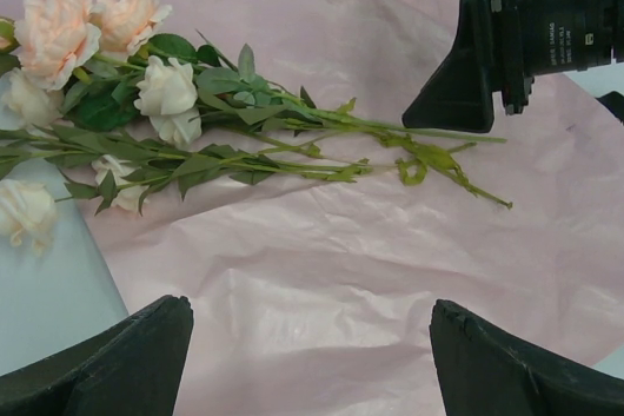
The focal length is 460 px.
If a printer prints this photo starting from its top edge, which of the small cream rose at <24, 209> or the bouquet gets printed first? Format: JSON
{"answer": "the bouquet"}
Sweeping sideways from the photo's centre, which direction gets you to the edge without ever passing the small cream rose at <24, 209>, left or right? Format: JSON
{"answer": "right"}
The bouquet should sit in the middle of the final image. Trimming is not allowed, only adding canvas: which side, right or left? Format: JSON
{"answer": "left"}
